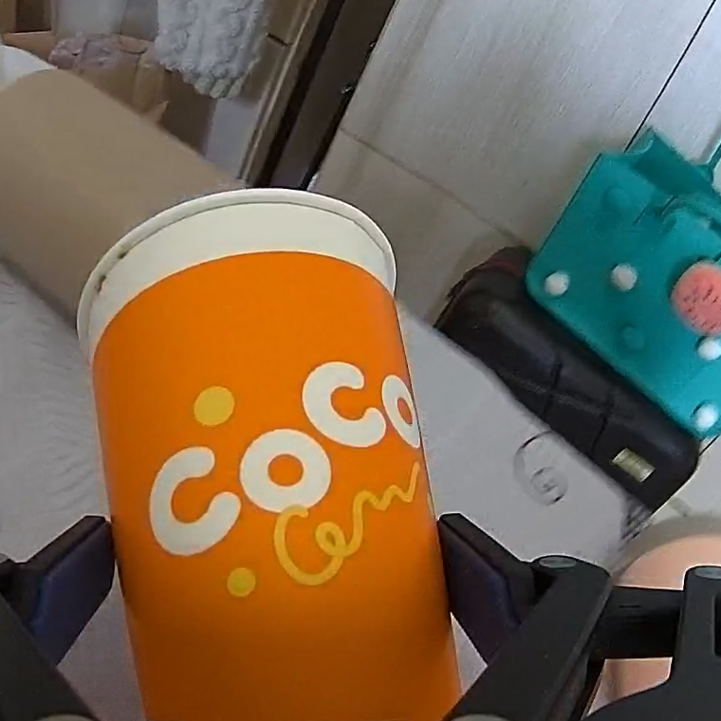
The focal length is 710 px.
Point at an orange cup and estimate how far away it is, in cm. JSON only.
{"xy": [258, 426], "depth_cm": 12.2}
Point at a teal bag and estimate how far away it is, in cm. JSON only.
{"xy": [695, 302], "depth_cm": 60.1}
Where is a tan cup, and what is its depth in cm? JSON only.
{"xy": [63, 169], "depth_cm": 22.9}
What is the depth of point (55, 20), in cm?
131.2
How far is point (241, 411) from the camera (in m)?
0.12
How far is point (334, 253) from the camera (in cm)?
14.4
